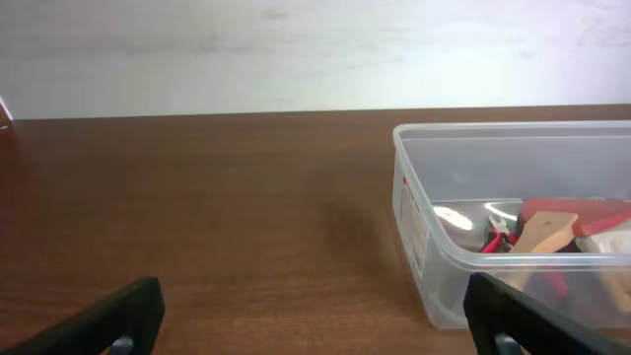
[INFO] left or right the container seen at column 476, row 163: right
